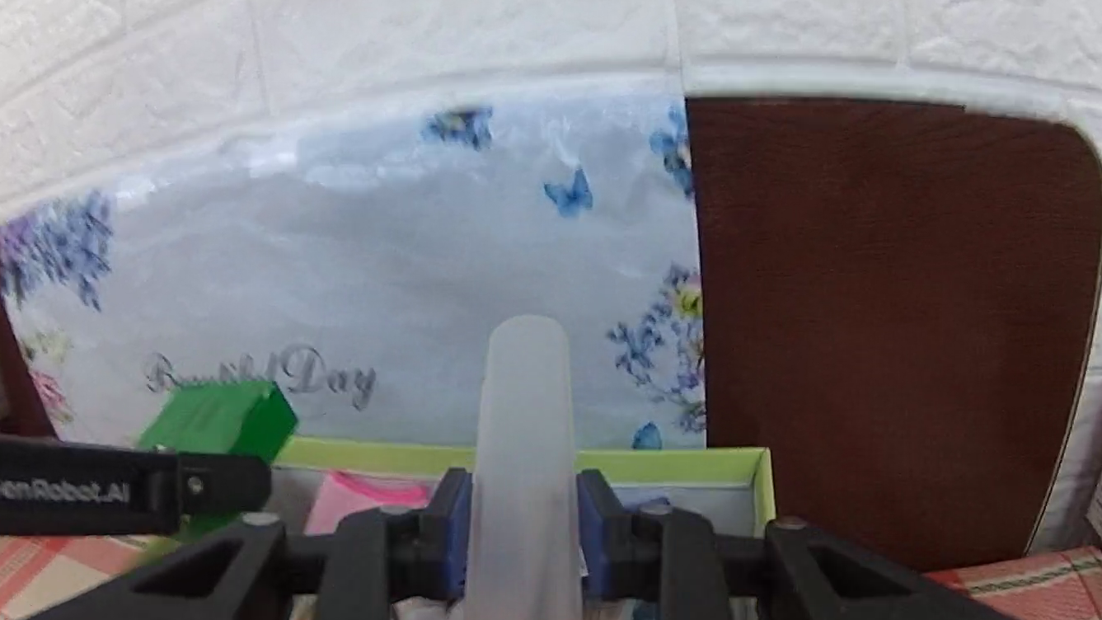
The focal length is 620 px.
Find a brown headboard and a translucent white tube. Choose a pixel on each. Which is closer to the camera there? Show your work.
Brown headboard: at (900, 267), depth ~ 22.0 cm
Translucent white tube: at (525, 591), depth ~ 11.1 cm
Depths: 11.1 < 22.0
Answer: translucent white tube
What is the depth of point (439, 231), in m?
0.259
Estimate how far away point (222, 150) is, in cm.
28.0
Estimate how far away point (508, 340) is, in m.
0.162
